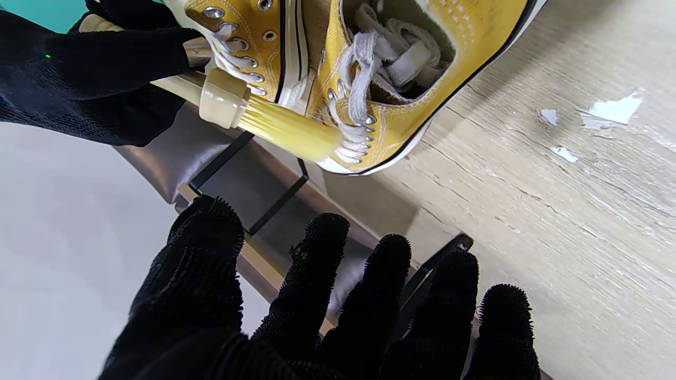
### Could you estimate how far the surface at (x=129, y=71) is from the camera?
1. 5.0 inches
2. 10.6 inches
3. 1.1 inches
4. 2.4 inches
1

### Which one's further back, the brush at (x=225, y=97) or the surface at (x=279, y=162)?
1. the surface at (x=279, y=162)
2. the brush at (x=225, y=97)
1

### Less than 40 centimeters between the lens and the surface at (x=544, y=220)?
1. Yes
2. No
1

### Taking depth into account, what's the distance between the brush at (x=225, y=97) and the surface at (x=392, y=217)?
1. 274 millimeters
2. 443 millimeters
1

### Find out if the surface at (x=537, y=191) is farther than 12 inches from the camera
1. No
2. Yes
1

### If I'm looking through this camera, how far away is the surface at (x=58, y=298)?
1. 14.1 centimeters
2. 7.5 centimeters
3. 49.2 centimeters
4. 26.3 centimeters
3

